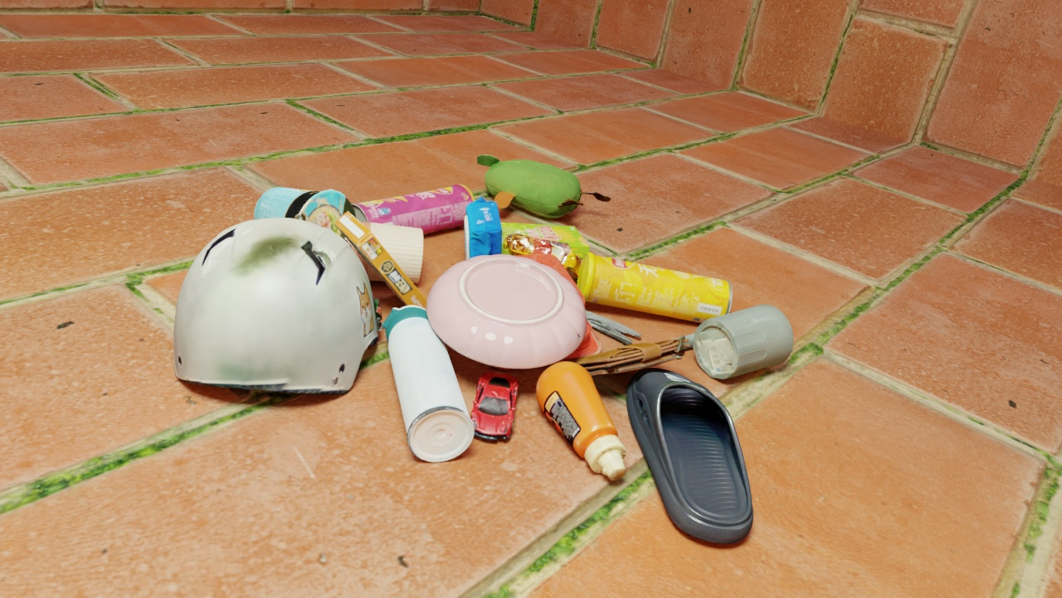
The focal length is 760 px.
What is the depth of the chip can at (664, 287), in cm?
109.0
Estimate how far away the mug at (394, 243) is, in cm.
108.3
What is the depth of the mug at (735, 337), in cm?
101.1
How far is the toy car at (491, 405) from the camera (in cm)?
83.6
